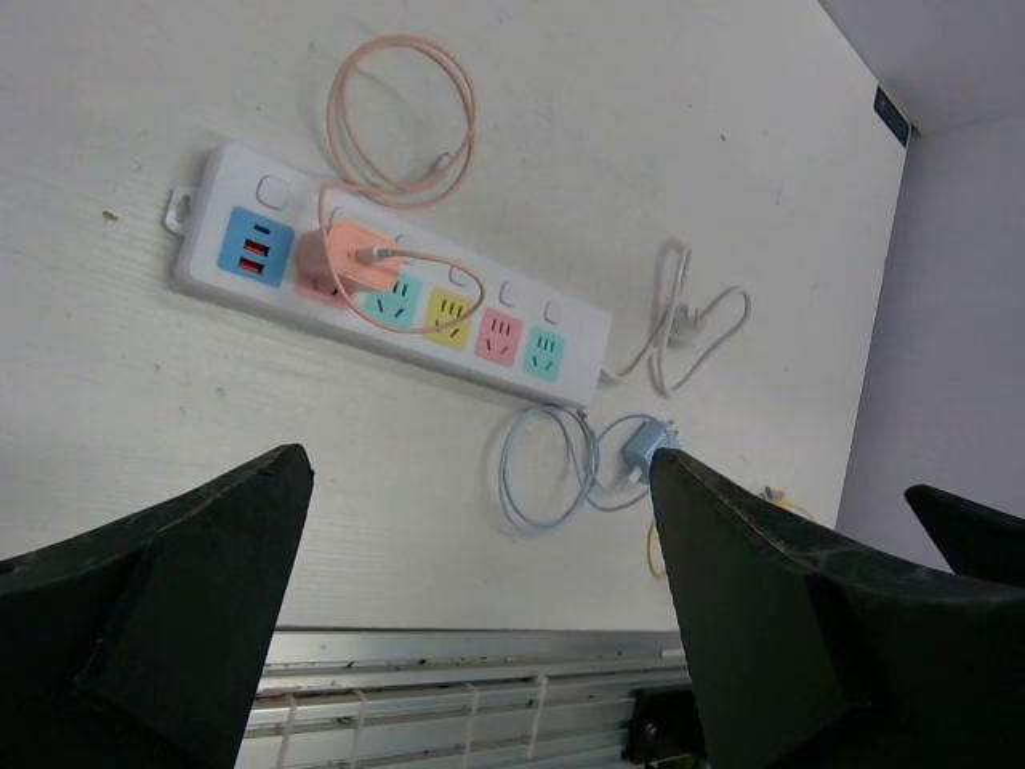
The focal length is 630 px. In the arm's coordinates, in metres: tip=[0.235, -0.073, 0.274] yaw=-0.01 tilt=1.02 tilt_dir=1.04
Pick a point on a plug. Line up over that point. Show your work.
Plug: at (635, 449)
Spot straight below the gripper: (206, 400)
Error right in the image: about 0.341 m
Error up in the image: about -0.057 m
Image right, in the arm's axes = (cos(yaw), sin(yaw)) = (cos(-0.01), sin(-0.01)) = (1.000, -0.010)
Image up, in the arm's axes = (-sin(yaw), cos(yaw)) = (0.010, 1.000)
Move = error right * image right + error up * image up = 0.341 * (1.000, -0.010) + (-0.057) * (0.010, 1.000) = (0.340, -0.060) m
Goal = tip + move = (0.235, -0.073) + (0.340, -0.060) = (0.575, -0.133) m
Distance to move = sqrt(0.340^2 + (-0.060)^2) = 0.345 m
Lined up before the move (within 0.02 m)? 0.345 >= 0.02, so no
